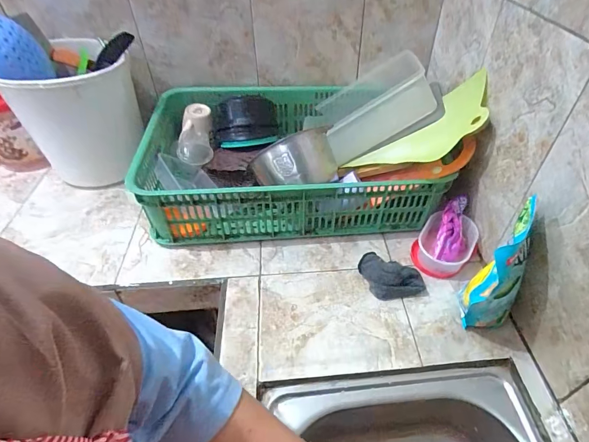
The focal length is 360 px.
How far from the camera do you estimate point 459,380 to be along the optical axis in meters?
0.538

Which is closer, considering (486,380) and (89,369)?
(89,369)

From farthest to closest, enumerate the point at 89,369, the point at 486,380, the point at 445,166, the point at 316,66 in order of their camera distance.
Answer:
the point at 316,66
the point at 445,166
the point at 486,380
the point at 89,369

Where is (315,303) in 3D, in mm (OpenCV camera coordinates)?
(39, 143, 617)

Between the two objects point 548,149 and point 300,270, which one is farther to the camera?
point 300,270

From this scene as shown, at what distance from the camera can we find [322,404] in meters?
0.524

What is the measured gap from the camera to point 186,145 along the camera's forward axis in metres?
0.820

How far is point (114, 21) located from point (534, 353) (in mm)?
1014

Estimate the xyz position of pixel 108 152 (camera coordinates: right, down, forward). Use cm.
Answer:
(-39.2, -14.6, 80.5)

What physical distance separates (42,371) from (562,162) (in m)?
0.577

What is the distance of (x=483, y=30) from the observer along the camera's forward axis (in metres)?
0.626

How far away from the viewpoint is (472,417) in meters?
0.538

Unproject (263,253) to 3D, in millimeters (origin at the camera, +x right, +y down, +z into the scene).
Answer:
(-56, 63, 697)

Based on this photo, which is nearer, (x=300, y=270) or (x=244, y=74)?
(x=300, y=270)

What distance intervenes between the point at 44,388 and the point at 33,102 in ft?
2.254

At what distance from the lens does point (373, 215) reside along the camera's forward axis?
705mm

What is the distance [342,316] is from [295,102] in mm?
565

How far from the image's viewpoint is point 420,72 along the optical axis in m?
0.685

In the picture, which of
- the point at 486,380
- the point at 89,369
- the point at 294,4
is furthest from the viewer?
the point at 294,4

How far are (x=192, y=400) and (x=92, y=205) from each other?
0.594 metres

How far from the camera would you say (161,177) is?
28.29 inches

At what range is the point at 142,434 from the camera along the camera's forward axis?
32.2 cm

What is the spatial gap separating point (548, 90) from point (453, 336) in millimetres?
398
